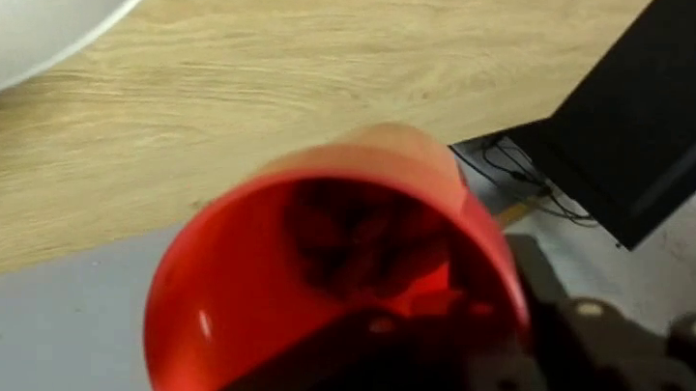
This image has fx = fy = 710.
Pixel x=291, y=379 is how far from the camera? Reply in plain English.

Relative to the camera, pixel x=291, y=379 sits at a depth of 4.1 inches.

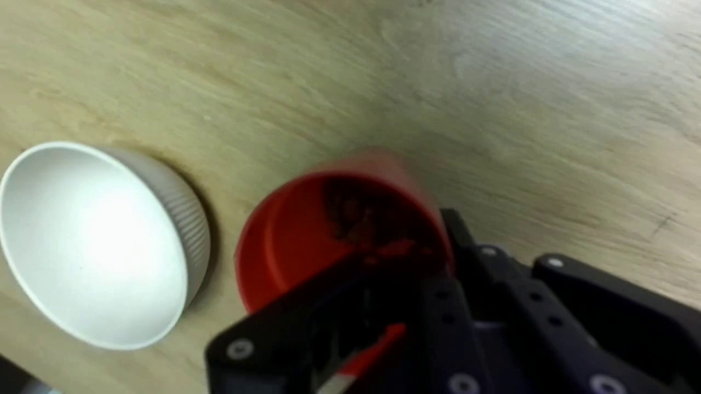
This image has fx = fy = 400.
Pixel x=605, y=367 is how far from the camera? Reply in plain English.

Relative to the camera, pixel x=605, y=367 sits at a depth of 2.9 inches.

